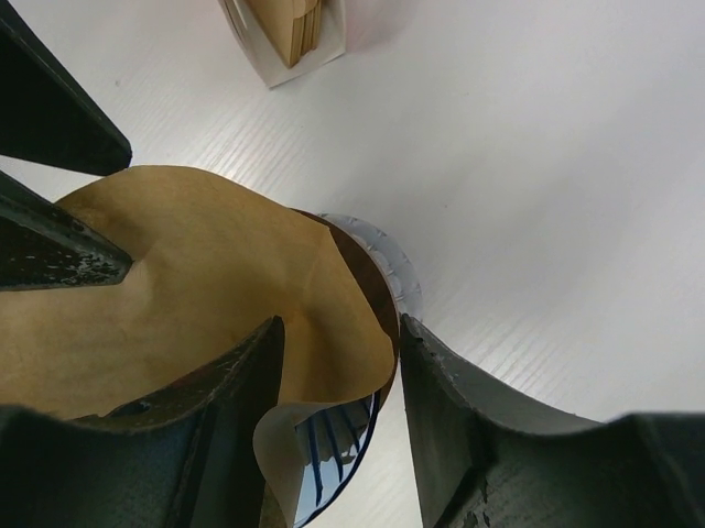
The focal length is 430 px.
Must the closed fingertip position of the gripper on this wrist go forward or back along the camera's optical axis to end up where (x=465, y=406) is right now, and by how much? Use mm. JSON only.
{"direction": "back", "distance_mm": 74}

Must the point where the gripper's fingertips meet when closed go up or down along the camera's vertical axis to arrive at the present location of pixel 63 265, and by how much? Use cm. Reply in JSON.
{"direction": "up", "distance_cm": 2.1}

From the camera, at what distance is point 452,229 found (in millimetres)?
254

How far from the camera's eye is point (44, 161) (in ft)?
0.401

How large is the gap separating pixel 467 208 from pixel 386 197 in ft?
0.158

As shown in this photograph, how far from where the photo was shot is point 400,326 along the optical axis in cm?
15.2

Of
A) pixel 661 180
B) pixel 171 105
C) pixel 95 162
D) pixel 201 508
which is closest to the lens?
pixel 201 508

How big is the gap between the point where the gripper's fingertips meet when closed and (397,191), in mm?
131

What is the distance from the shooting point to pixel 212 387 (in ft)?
0.278

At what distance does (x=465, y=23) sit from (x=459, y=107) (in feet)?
0.161

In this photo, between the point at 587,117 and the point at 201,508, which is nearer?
the point at 201,508

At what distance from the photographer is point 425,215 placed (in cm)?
25.6

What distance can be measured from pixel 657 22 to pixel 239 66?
0.794 feet

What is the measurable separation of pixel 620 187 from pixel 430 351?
0.195 meters

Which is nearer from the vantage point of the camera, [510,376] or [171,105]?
[510,376]

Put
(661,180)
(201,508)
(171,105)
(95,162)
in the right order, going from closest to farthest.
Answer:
1. (201,508)
2. (95,162)
3. (661,180)
4. (171,105)

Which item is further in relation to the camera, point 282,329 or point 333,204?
point 333,204

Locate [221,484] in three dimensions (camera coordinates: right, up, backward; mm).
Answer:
(-22, -37, -73)

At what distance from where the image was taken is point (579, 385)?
24.4 cm

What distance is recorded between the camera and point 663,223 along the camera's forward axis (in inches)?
9.27

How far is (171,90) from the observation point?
28.1 cm

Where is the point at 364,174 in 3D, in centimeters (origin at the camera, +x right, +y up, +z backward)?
(0.7, 5.7, -26.2)

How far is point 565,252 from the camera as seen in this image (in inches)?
9.61

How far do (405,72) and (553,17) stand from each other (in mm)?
87

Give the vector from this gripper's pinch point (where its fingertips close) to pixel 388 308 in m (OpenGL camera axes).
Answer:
(0.016, 0.006, -0.004)

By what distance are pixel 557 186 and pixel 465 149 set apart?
5.6cm

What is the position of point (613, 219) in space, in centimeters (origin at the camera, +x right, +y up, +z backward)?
(14.6, 2.7, -24.0)
